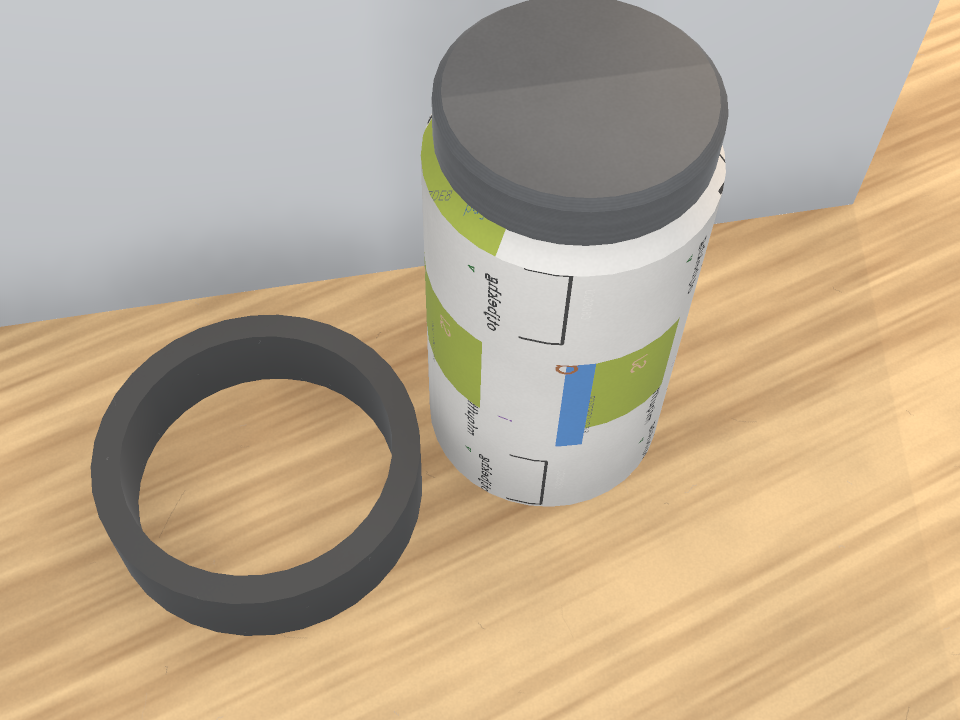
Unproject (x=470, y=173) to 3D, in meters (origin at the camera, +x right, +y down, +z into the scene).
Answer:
(-0.002, -0.038, 0.250)

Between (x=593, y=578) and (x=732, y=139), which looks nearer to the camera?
(x=593, y=578)

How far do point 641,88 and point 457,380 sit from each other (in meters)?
0.094

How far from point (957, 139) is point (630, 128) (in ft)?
0.777

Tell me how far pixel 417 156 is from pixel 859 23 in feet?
0.438

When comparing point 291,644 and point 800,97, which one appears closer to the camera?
point 291,644

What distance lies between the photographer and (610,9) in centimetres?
27.4

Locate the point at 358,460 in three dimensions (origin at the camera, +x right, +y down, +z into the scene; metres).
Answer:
(-0.037, 0.030, 0.367)

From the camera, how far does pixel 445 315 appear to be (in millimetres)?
299

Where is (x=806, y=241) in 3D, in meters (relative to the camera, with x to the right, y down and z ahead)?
(0.112, -0.040, 0.415)

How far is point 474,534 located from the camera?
35.4 centimetres

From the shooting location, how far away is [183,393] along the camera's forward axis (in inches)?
14.48

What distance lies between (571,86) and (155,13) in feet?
0.362

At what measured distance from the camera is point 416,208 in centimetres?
38.1

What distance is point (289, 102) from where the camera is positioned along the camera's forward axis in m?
0.333

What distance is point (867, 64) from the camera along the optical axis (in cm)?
36.5

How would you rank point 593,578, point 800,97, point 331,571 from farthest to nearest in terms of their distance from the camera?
point 800,97
point 593,578
point 331,571

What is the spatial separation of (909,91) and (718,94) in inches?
8.93

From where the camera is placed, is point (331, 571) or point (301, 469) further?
point (301, 469)

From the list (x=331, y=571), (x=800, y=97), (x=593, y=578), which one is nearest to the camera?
(x=331, y=571)

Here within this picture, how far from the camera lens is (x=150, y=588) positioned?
0.331 meters

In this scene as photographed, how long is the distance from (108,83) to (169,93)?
1.6cm

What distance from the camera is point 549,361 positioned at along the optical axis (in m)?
0.287
